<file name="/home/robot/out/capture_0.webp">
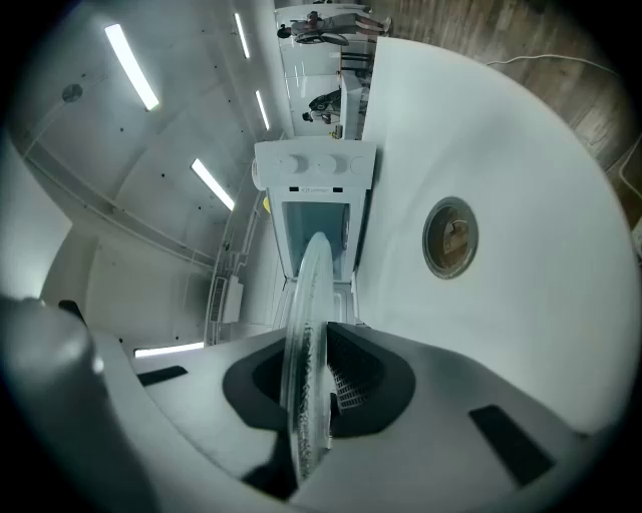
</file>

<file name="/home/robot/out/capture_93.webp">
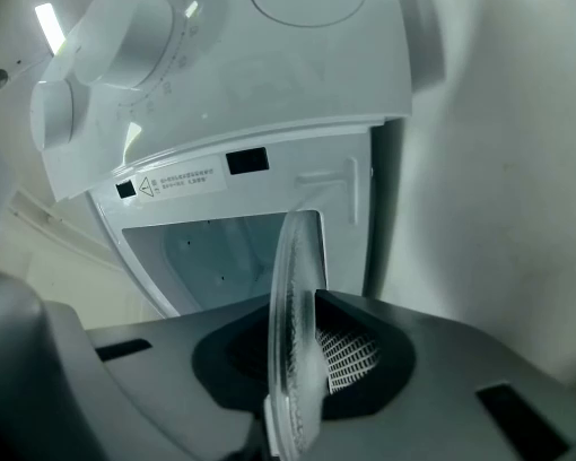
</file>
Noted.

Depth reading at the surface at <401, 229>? ~0.3 ft
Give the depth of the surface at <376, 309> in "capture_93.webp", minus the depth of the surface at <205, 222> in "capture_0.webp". -9.5 ft
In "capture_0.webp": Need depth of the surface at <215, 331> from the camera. ~9.3 ft
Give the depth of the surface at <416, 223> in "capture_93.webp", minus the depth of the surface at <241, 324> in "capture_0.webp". -11.0 ft
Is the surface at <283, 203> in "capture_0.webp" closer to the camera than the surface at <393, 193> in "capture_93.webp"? no
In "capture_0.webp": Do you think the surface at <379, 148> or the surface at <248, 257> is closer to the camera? the surface at <379, 148>
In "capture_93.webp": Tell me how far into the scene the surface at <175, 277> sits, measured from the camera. ~0.6 ft
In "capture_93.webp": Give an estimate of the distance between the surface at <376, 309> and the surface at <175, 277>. ~0.7 ft
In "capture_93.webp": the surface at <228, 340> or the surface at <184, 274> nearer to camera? the surface at <228, 340>
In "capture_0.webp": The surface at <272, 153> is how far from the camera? ~0.8 ft
